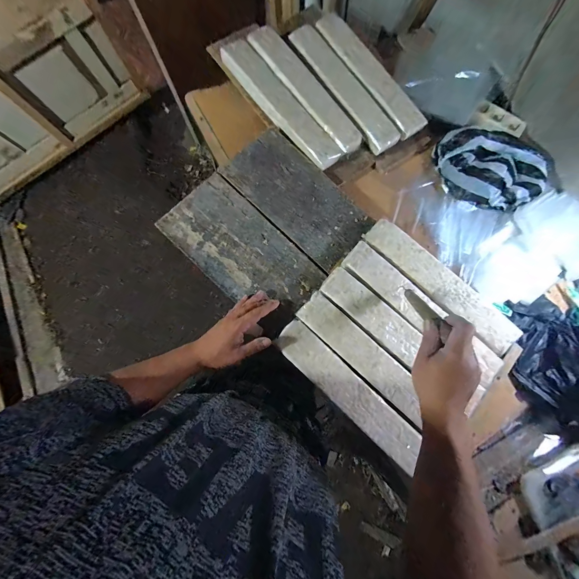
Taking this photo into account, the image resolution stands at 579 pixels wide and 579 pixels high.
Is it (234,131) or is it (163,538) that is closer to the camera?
(163,538)

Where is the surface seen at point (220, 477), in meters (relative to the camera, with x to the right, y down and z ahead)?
(-0.064, 0.175, 0.244)

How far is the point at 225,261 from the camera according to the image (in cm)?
54.0

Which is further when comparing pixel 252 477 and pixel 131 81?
pixel 131 81

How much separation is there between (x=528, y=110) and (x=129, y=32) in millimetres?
1889

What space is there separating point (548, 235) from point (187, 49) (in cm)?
156.1

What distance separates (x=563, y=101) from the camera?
58.6cm

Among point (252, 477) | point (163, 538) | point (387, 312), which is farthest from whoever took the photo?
point (387, 312)

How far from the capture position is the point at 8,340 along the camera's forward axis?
1.23 m

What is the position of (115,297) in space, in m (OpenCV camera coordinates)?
(-0.997, 0.049, 1.509)

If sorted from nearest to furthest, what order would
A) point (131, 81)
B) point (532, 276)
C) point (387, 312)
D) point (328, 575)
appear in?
point (328, 575), point (387, 312), point (532, 276), point (131, 81)

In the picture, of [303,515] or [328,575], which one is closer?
[328,575]

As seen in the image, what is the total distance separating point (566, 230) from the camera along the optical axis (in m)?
0.61

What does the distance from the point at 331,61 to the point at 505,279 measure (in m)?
0.67

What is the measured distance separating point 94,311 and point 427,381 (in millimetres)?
1704

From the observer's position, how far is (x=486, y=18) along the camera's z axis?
636 mm

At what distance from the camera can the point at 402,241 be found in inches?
21.74

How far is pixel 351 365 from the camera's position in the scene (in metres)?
0.49

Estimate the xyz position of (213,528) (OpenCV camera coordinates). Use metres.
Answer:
(-0.059, 0.185, 0.203)

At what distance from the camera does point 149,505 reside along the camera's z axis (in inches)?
7.42

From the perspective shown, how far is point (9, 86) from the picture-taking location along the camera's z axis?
1.19 m

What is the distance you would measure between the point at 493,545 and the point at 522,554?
0.152 feet

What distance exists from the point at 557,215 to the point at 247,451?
2.704 ft
